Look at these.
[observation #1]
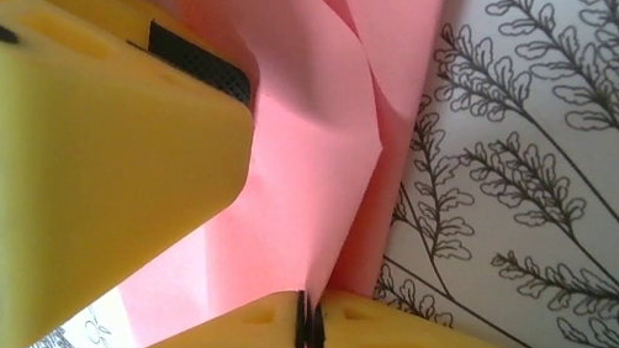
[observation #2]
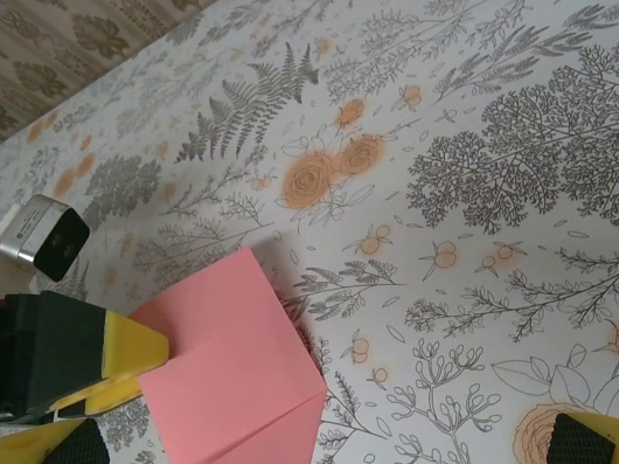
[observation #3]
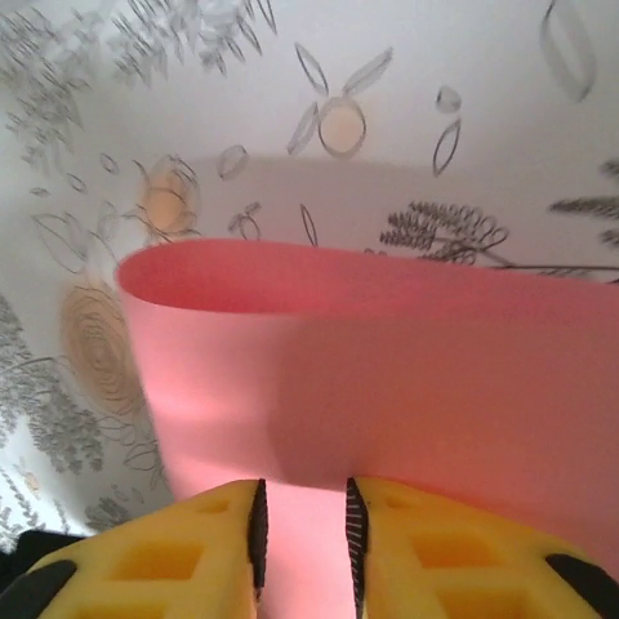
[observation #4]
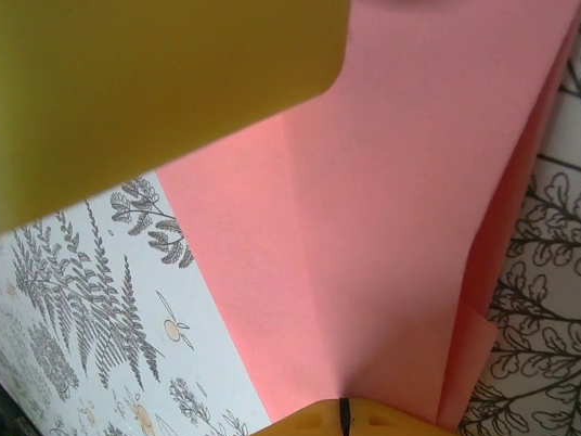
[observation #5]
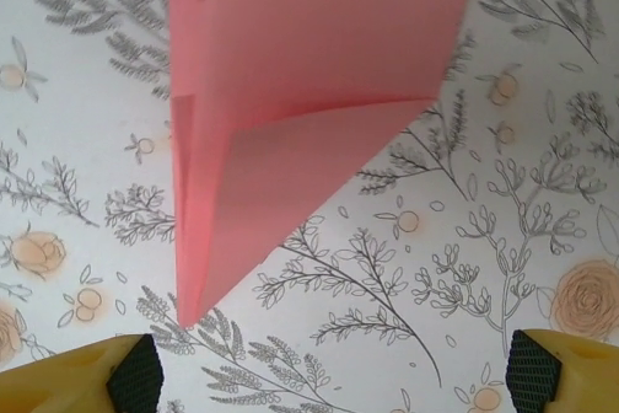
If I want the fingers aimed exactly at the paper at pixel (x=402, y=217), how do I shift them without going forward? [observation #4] Just 0.9 centimeters right and 4.9 centimeters up.
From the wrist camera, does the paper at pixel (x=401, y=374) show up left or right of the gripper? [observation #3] Right.
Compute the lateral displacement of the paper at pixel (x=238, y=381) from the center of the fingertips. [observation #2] Roughly 4.8 centimeters left.
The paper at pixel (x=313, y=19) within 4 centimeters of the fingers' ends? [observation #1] No
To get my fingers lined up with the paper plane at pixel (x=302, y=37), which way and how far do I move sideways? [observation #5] 1.0 centimeters left, approximately.
